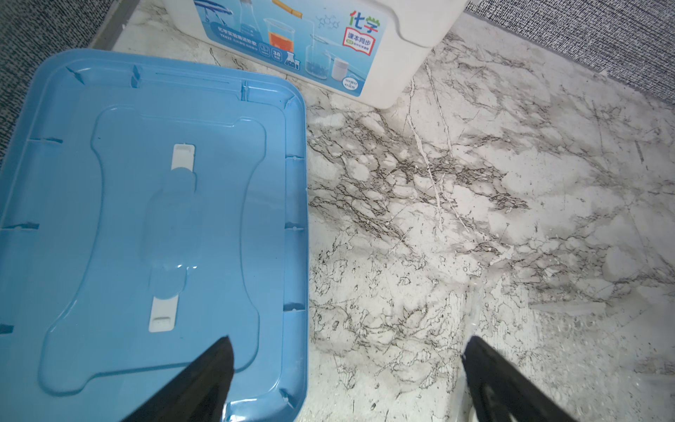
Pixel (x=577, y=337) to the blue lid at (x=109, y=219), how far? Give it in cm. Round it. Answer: The distance is about 54cm.
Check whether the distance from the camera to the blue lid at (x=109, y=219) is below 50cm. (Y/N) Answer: Y
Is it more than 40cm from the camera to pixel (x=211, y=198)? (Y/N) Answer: N
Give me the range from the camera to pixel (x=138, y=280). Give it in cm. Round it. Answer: 21cm, roughly.
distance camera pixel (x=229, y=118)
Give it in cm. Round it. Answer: Roughly 26cm.
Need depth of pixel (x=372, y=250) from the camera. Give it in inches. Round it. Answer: It's about 11in away.
